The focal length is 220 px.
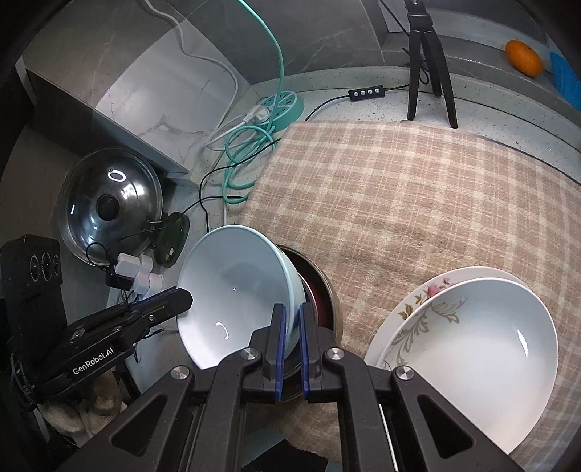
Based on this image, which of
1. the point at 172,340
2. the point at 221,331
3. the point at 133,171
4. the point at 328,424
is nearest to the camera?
the point at 221,331

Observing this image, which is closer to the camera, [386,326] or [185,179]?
[386,326]

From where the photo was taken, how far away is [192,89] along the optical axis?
1.205 feet

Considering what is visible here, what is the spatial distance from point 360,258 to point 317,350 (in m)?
0.167

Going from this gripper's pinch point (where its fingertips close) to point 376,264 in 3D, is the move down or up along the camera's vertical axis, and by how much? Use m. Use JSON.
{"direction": "up", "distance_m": 0.023}

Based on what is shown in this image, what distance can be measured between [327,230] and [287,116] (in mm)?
279

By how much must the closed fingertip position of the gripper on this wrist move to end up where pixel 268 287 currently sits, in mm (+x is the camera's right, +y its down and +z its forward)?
(-17, -10, 31)

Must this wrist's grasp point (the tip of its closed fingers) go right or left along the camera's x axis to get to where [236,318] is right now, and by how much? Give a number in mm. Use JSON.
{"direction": "left", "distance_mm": 45}

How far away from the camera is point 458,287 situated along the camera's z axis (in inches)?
5.29

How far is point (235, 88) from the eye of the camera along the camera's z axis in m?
0.445

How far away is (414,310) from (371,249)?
83 millimetres

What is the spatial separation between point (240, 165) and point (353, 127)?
0.809ft

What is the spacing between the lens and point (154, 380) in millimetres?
390

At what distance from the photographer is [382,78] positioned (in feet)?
0.991

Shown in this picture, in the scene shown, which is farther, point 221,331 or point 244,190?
point 244,190

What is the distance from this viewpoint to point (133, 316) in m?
0.127

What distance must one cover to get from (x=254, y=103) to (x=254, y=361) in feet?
1.997

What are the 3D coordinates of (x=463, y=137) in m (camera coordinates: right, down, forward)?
(0.227, -0.150, 0.200)

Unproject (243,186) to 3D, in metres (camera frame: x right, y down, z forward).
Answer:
(-0.089, -0.123, 0.402)

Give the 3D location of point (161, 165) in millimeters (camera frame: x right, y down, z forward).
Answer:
(-322, -215, 459)

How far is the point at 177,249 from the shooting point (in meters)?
0.445

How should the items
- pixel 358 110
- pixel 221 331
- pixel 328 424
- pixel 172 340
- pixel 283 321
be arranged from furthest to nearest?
pixel 172 340, pixel 358 110, pixel 328 424, pixel 221 331, pixel 283 321

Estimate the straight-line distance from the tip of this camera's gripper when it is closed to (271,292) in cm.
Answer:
3.5

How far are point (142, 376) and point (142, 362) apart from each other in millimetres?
42

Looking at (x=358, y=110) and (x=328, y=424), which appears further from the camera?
(x=358, y=110)

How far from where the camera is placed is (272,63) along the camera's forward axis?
37.8cm

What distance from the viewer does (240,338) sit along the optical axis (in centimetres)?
16.8
